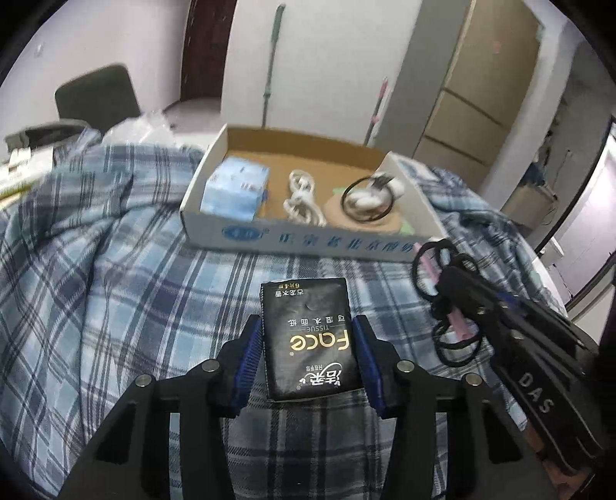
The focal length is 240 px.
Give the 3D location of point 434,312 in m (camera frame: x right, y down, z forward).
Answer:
(0.086, 0.036, 0.142)

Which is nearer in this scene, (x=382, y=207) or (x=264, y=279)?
(x=264, y=279)

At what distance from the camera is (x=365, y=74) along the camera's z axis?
98.3 centimetres

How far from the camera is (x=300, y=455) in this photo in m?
0.101

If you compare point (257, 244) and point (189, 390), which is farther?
point (257, 244)

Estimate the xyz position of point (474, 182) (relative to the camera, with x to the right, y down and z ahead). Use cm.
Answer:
(92.2, -42.7, 102.4)

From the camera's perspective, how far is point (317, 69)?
958mm

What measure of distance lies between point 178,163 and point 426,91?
109.9 centimetres

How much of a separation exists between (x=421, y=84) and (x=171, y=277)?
1.238 meters

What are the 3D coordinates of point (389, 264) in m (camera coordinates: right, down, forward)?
(0.079, 0.005, 0.221)

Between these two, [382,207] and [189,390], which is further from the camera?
[382,207]

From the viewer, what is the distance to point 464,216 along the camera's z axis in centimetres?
30.7

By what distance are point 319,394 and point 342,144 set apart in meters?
0.308

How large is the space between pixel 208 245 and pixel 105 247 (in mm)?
103

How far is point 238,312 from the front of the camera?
15.8 centimetres

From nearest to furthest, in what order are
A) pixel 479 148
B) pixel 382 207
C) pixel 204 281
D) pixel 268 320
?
pixel 268 320, pixel 204 281, pixel 382 207, pixel 479 148

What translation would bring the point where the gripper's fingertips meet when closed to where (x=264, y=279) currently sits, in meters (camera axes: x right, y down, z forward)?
(-0.033, -0.020, 0.050)

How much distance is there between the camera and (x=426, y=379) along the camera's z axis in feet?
0.222

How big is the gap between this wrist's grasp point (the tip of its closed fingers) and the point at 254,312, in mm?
48

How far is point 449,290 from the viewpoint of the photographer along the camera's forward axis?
0.414 ft

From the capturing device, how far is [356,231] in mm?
180

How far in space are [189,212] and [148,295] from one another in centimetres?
6.7

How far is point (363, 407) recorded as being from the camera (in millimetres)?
128

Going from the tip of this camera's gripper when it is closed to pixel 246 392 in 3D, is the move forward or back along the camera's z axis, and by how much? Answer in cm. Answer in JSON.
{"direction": "back", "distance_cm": 5.3}

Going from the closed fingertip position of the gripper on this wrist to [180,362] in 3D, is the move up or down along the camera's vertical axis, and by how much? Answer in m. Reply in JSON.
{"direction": "down", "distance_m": 0.030}

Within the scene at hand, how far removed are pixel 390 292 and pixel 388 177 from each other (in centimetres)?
10.8

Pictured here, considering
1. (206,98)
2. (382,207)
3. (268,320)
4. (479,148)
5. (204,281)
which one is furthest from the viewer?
(206,98)
